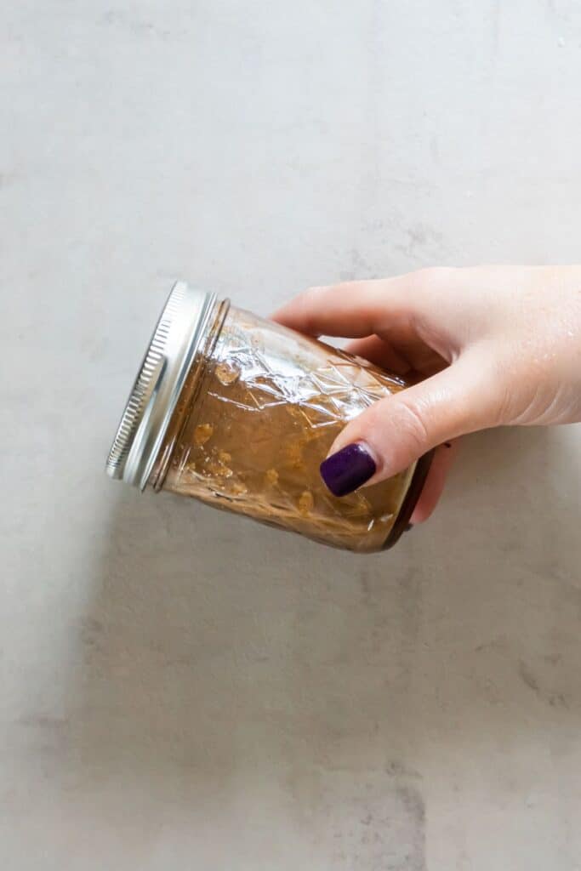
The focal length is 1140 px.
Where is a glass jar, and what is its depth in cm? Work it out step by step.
Position in the image: (256, 424)
Endpoints: (144, 361), (410, 512)
Span in the image = √((410 - 144)² + (512 - 361)²) = 306 px
Real span ≈ 10.1 cm
Depth = focal length · real span / span in the image = 1140 · 10.1 / 306 = 37.6 cm
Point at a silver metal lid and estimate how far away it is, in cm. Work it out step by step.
Position in the image: (160, 384)
Endpoints: (123, 480), (195, 290)
Span in the image = √((195 - 123)² + (480 - 290)²) = 203 px
Real span ≈ 6.6 cm
Depth = focal length · real span / span in the image = 1140 · 6.6 / 203 = 37.1 cm
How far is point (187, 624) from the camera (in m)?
0.448
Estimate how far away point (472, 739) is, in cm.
44.9
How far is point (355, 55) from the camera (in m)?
0.461
